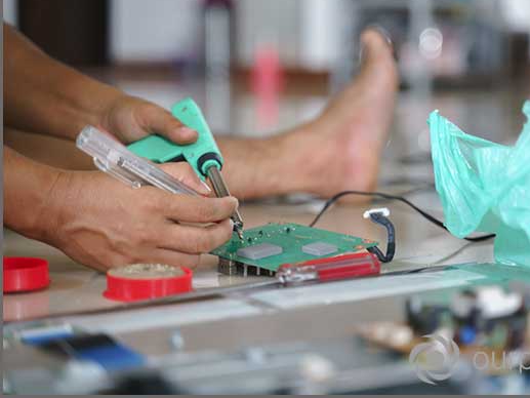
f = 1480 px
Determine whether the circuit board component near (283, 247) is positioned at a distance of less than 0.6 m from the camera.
No

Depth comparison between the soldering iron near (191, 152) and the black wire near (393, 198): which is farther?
The black wire

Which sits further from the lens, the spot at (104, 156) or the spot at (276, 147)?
The spot at (276, 147)

